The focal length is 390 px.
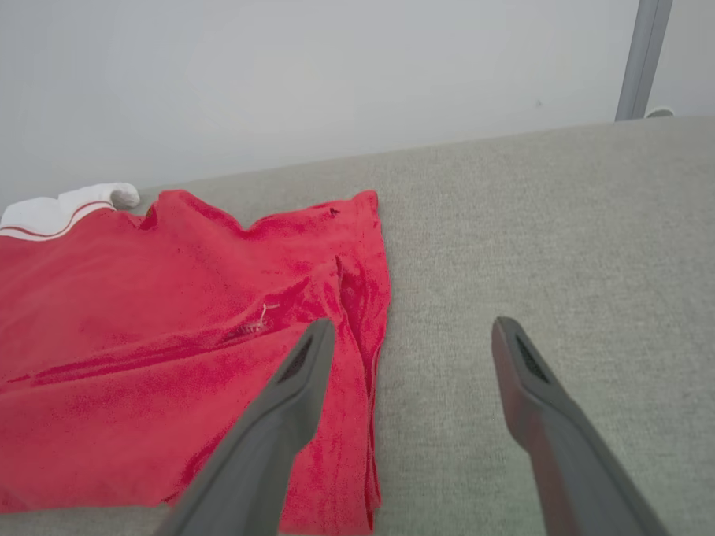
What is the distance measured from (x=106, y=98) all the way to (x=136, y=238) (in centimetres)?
32.0

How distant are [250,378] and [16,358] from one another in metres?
0.17

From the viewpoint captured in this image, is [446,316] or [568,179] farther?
[568,179]

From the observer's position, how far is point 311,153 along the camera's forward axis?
55.6 cm

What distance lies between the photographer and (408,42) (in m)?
0.44

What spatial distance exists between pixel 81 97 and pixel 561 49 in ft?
1.98

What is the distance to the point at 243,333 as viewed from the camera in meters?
0.22

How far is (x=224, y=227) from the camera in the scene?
28.7 centimetres

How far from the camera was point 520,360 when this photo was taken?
0.09m

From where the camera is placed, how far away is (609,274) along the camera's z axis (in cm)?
20.6

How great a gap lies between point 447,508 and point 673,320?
14.5 centimetres

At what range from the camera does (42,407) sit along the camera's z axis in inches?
8.76

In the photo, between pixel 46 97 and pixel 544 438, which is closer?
pixel 544 438

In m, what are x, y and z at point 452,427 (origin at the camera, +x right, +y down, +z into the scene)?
(0.043, 0.073, 0.173)

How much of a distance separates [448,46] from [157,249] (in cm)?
37.9

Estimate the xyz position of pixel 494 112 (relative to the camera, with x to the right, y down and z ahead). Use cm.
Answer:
(18.0, -20.6, 49.0)

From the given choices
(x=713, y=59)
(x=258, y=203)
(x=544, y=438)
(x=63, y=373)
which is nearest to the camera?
(x=544, y=438)

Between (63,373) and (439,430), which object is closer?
(439,430)

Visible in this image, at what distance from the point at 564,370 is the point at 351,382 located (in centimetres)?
10.3

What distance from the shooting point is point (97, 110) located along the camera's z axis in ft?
1.77

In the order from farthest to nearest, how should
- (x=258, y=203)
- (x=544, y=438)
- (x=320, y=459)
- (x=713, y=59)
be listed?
1. (x=713, y=59)
2. (x=258, y=203)
3. (x=320, y=459)
4. (x=544, y=438)

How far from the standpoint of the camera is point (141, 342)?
9.27 inches

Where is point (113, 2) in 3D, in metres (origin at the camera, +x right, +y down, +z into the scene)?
(-0.264, -0.289, 0.437)
